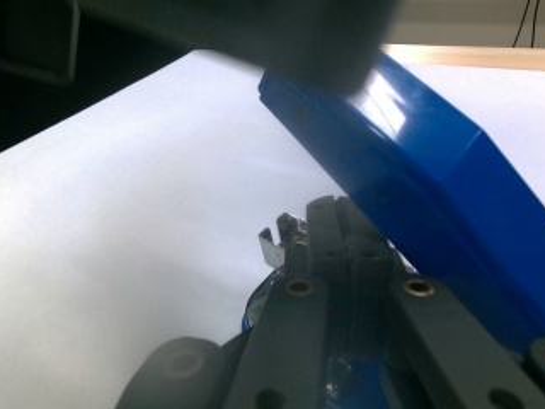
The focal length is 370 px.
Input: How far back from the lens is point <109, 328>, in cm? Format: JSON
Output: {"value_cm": 16.7}
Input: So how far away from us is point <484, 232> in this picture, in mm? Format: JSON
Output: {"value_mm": 60}
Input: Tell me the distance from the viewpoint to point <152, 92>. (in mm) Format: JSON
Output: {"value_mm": 397}
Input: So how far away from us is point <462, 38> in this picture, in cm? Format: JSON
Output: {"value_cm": 119.7}
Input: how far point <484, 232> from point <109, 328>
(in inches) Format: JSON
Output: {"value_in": 6.2}
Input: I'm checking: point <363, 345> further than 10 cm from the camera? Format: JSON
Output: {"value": false}
